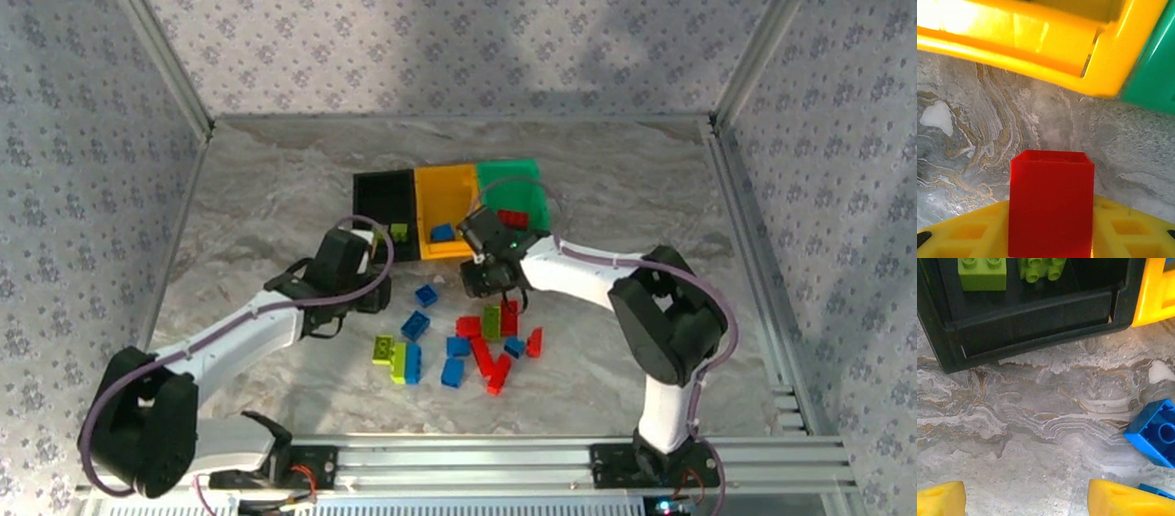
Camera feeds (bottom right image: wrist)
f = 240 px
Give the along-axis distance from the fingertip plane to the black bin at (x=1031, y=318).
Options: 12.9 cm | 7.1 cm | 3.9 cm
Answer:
7.1 cm
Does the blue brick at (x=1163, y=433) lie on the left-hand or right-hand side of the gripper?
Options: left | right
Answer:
right
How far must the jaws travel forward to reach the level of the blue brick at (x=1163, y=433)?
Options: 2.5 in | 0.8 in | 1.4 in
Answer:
2.5 in
